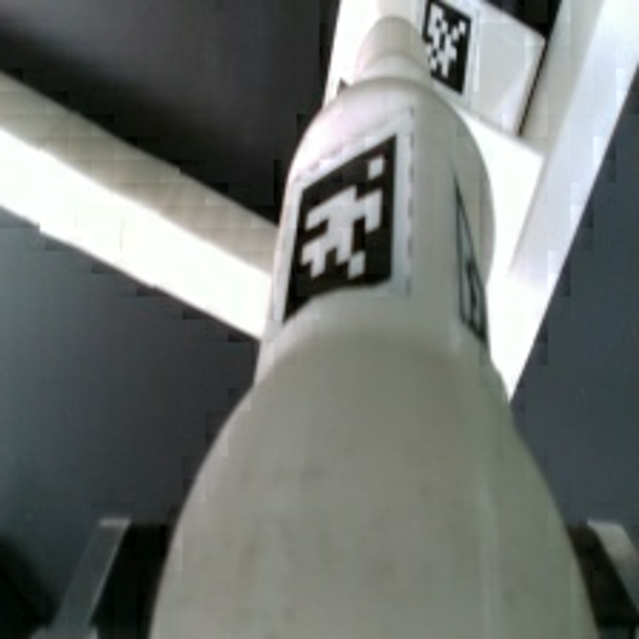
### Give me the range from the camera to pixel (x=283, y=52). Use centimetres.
Around 20.6 centimetres.

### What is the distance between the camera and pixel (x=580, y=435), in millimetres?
Its depth is about 262 millimetres.

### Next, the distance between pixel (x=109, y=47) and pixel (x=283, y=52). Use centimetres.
About 8.0 centimetres apart.

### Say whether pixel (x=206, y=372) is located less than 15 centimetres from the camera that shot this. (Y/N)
N

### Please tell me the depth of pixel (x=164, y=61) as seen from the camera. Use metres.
Around 0.208 metres.

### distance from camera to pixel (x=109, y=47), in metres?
About 0.207 metres from the camera.

